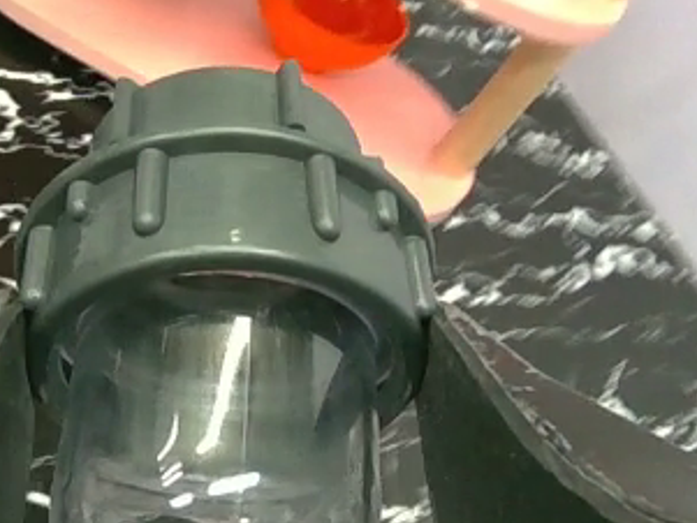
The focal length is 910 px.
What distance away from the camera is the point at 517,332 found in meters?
0.62

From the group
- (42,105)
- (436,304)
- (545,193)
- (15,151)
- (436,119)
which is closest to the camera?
(436,304)

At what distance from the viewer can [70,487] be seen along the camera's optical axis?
0.12 m

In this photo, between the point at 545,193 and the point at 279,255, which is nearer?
the point at 279,255

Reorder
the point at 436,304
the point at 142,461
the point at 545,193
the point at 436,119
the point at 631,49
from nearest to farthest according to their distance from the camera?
the point at 142,461, the point at 436,304, the point at 436,119, the point at 545,193, the point at 631,49

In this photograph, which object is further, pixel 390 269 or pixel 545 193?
pixel 545 193

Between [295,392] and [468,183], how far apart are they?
0.54 metres

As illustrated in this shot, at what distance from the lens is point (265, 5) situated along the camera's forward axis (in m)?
0.60

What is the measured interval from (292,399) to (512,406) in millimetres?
31

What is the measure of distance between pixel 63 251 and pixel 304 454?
4.3cm

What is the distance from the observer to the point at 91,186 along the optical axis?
12.6 centimetres

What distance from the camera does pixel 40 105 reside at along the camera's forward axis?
0.53m

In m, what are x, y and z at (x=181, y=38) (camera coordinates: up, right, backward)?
(0.150, -0.112, -0.594)

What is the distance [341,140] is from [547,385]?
5.0cm

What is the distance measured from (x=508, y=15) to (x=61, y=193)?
38.9 cm

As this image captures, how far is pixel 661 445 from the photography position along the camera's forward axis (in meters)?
0.09

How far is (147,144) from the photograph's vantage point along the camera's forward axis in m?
0.12

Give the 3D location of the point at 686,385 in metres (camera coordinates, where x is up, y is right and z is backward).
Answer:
(-0.087, 0.239, -0.682)

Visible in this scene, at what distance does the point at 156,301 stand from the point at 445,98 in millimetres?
670

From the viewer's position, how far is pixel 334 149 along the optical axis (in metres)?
0.13

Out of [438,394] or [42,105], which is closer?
[438,394]

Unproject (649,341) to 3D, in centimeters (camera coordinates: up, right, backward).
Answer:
(-5.7, 21.7, -69.3)

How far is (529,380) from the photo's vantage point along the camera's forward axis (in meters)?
0.11
